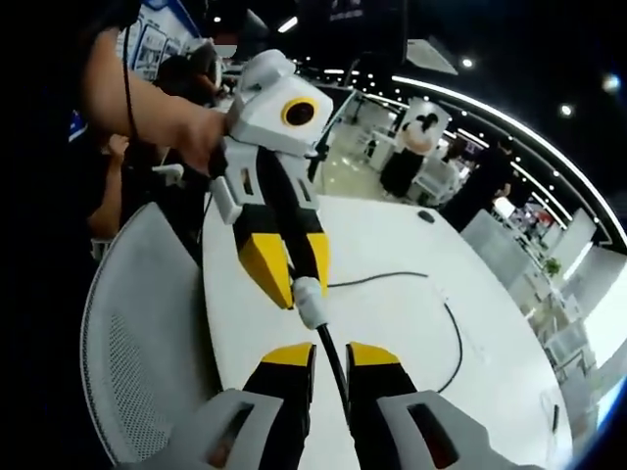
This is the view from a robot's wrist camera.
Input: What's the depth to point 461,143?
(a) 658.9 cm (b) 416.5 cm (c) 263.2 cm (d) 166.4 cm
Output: (c)
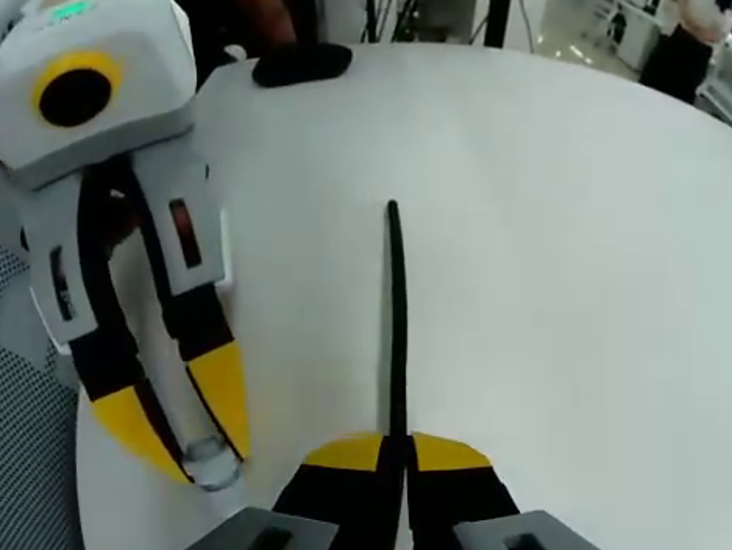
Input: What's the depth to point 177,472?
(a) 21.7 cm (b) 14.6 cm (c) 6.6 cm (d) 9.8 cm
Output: (d)
